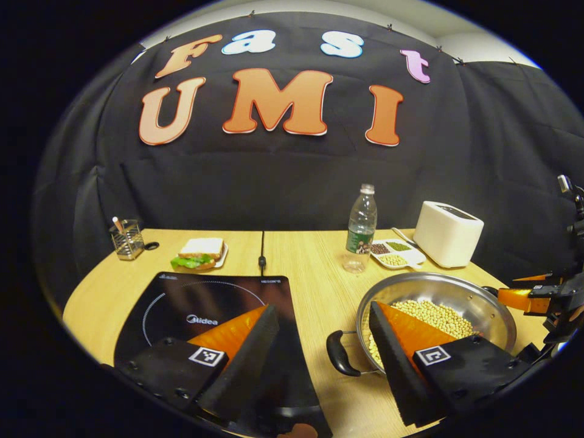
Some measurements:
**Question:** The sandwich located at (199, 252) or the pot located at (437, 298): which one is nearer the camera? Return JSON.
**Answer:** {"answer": "pot"}

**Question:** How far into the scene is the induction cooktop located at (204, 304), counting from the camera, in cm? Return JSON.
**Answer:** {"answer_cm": 25.9}

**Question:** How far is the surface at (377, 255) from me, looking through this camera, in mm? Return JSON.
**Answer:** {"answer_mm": 426}

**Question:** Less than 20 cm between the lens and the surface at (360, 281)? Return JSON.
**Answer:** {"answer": false}

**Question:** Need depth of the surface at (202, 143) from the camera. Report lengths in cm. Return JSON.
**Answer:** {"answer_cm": 60.8}

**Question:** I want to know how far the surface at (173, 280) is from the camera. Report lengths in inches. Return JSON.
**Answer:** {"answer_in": 12.1}

